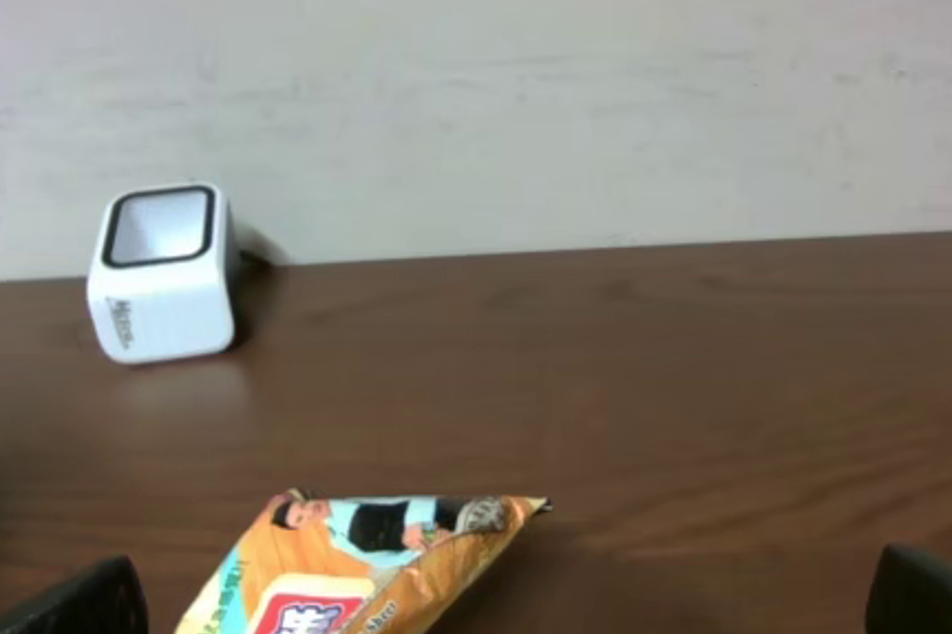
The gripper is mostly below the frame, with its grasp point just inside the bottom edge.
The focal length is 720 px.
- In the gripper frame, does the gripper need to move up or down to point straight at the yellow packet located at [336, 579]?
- It's down in the gripper's frame.
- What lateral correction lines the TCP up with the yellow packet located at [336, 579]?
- Just about 5.6cm to the left.
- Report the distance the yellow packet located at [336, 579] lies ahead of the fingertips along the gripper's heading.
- 12.4cm along the approach axis.
